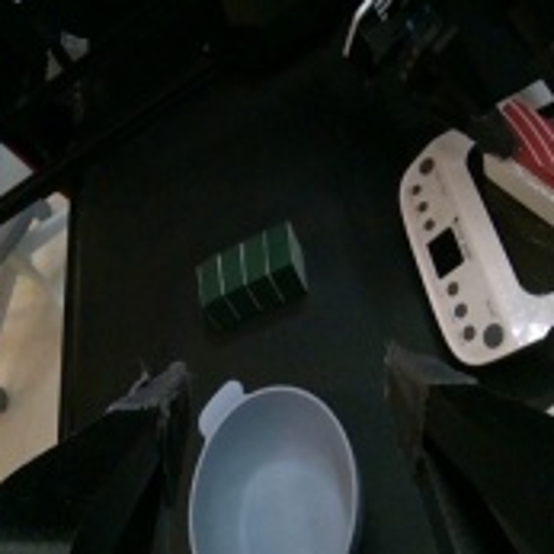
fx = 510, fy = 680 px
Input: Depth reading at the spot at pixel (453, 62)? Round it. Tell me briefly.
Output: Roughly 13 in from the viewpoint.
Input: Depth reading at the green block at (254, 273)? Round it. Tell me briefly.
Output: Roughly 17 in from the viewpoint.
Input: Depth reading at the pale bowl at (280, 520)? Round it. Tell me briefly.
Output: Roughly 14 in from the viewpoint.
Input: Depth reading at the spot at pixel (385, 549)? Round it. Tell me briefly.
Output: Roughly 13 in from the viewpoint.
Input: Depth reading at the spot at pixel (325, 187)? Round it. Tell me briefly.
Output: Roughly 19 in from the viewpoint.
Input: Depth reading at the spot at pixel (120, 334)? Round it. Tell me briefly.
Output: Roughly 21 in from the viewpoint.
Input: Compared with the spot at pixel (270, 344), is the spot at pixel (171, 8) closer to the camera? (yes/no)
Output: no
